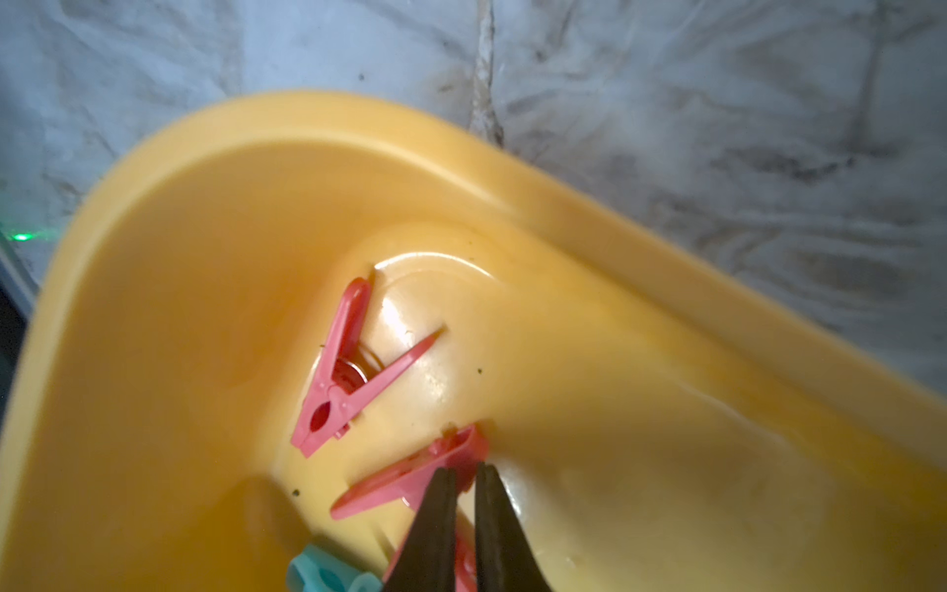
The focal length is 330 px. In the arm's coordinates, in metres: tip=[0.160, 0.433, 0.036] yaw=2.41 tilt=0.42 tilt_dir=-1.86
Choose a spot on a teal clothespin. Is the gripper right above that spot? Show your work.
Teal clothespin: pixel (317, 572)
Going straight down, the gripper lands at: (469, 482)
Gap right in the image ≈ -0.053 m
Gap up in the image ≈ -0.038 m
Image right, in the arm's axes = (cos(yaw), sin(yaw)) = (cos(2.41), sin(2.41)) = (-0.744, 0.668)
Image up, in the arm's axes = (-sin(yaw), cos(yaw)) = (-0.668, -0.744)
Move = gap right × image right + gap up × image up = -0.053 × (-0.744, 0.668) + (-0.038) × (-0.668, -0.744) = (0.065, -0.007) m
Goal = tip + move = (0.160, 0.433) + (0.065, -0.007) = (0.225, 0.426) m
Length of the move = √(0.065² + (-0.007)²) = 0.065 m
Lined up (within 0.02 m)? 0.065 ≥ 0.02, so no
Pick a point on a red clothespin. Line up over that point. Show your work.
Red clothespin: pixel (340, 393)
Going straight down, the gripper lands at: (469, 482)
Gap right in the image ≈ -0.040 m
Gap up in the image ≈ 0.022 m
Image right, in the arm's axes = (cos(yaw), sin(yaw)) = (cos(2.41), sin(2.41)) = (-0.744, 0.668)
Image up, in the arm's axes = (-sin(yaw), cos(yaw)) = (-0.668, -0.744)
Move = gap right × image right + gap up × image up = -0.040 × (-0.744, 0.668) + 0.022 × (-0.668, -0.744) = (0.015, -0.043) m
Goal = tip + move = (0.160, 0.433) + (0.015, -0.043) = (0.175, 0.390) m
Length of the move = √(0.015² + (-0.043)²) = 0.046 m
Lined up before the move (within 0.02 m)? 0.046 ≥ 0.02, so no
